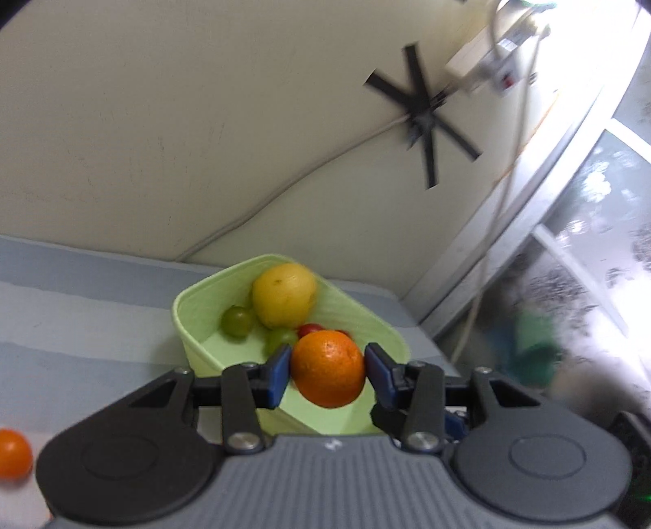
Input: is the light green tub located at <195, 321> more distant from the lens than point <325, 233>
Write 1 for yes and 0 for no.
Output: 0
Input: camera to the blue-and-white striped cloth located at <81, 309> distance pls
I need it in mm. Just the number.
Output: 176
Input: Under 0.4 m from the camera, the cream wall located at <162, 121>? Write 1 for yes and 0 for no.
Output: 1
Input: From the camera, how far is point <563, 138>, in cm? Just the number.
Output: 37.0
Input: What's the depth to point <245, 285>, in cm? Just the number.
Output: 26.8
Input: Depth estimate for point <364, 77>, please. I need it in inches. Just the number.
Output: 9.4
